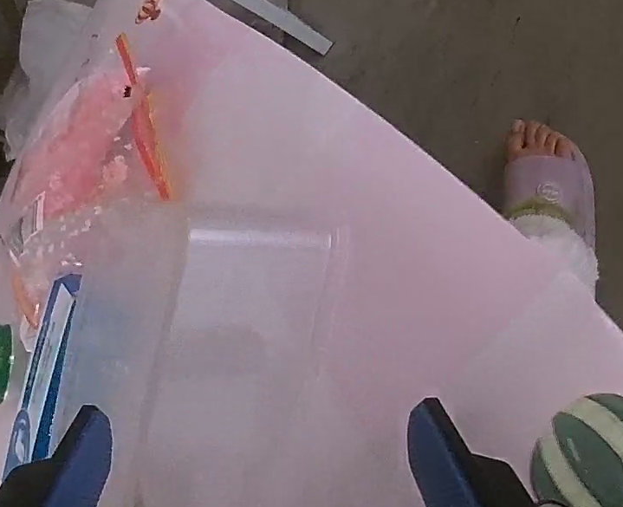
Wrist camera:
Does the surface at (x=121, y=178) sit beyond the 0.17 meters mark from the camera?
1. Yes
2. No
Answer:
1
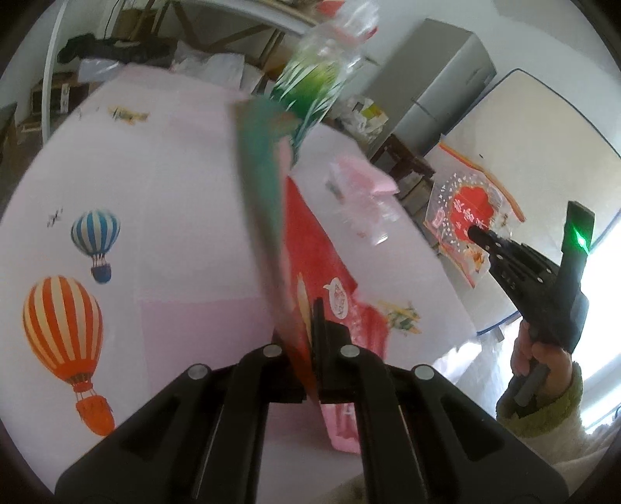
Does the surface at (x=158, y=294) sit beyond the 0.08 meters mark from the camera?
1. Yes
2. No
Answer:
1
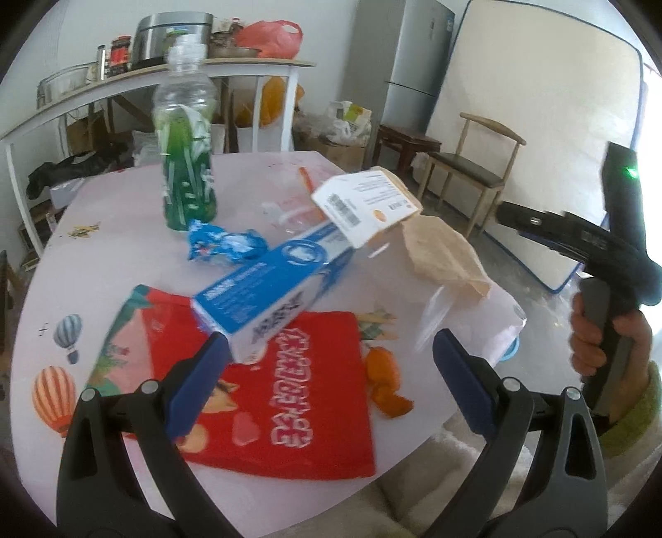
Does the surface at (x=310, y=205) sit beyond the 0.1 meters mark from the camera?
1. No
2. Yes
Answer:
2
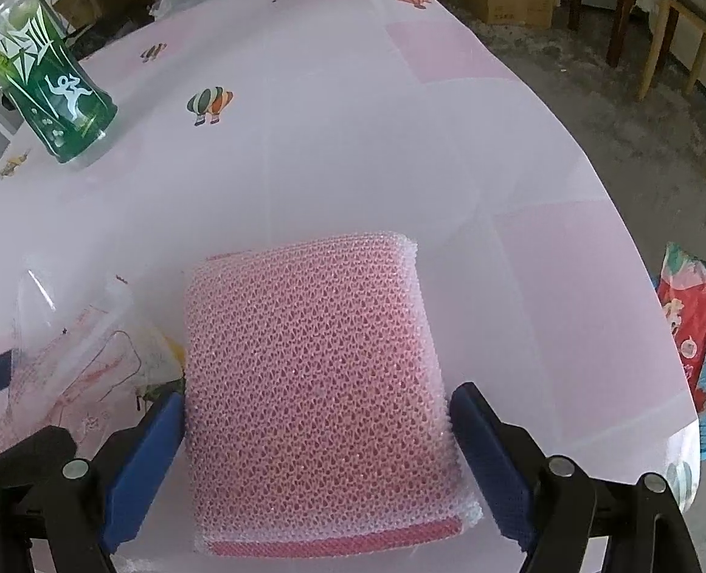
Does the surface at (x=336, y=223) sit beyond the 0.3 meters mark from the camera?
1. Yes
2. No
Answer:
2
